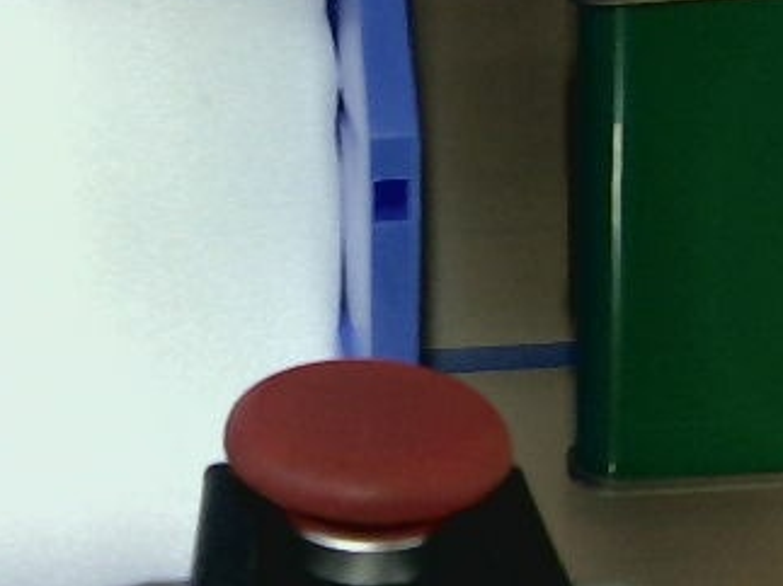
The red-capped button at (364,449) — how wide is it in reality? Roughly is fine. 4 centimetres
